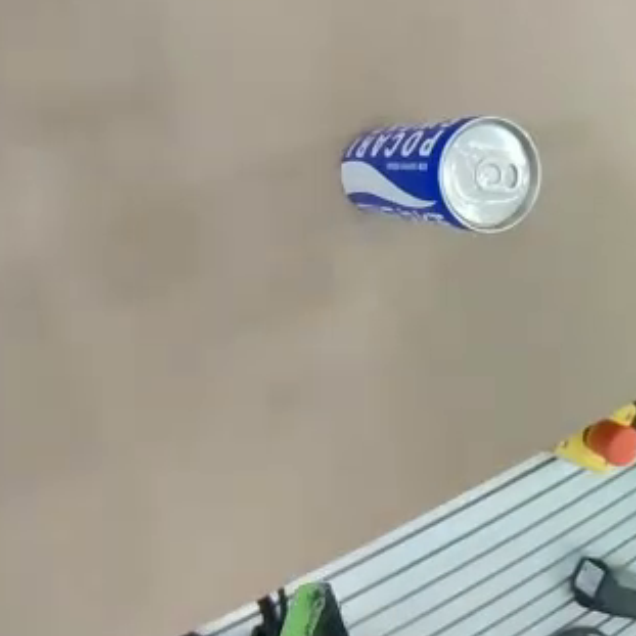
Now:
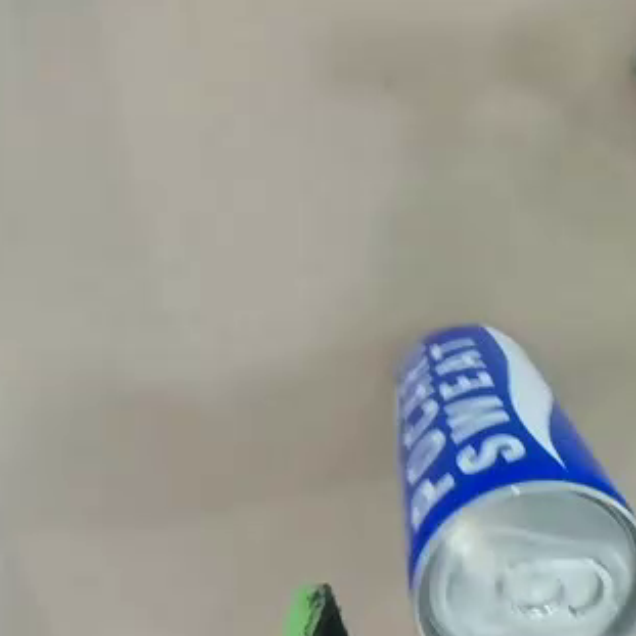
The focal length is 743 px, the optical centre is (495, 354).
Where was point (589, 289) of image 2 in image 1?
[447, 108]
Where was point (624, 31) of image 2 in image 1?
out of view
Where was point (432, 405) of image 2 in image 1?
[400, 140]
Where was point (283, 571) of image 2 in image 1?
[276, 317]
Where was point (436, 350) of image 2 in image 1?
[375, 137]
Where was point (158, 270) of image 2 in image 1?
[191, 110]
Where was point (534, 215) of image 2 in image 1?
[413, 66]
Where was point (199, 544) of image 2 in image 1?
[217, 306]
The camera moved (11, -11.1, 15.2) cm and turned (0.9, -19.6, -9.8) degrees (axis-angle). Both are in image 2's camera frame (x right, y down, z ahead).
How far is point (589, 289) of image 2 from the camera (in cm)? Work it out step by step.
In image 1: (447, 108)
Lens distortion: too large to triangulate
Depth ≈ 27.1 cm
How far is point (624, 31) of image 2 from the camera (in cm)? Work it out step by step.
In image 1: out of view, so can't triangulate
Depth ≈ 24.6 cm
